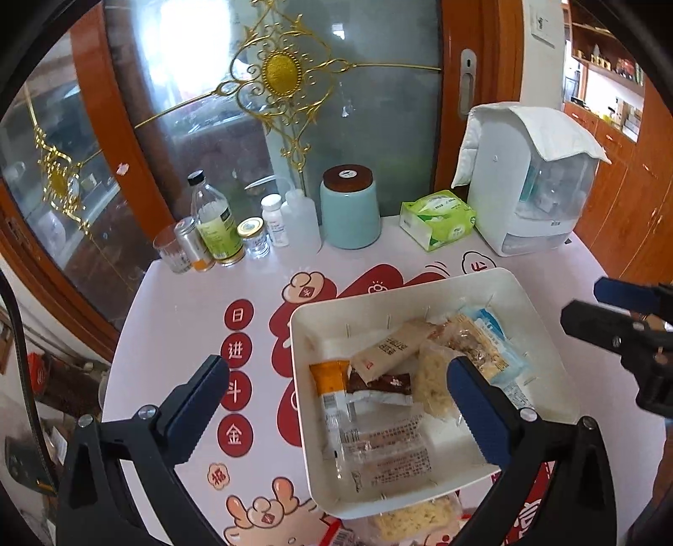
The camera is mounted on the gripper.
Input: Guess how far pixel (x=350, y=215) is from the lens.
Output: 0.431 m
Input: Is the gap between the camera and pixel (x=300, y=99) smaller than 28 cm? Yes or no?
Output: No
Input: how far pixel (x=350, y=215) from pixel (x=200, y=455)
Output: 0.448 m
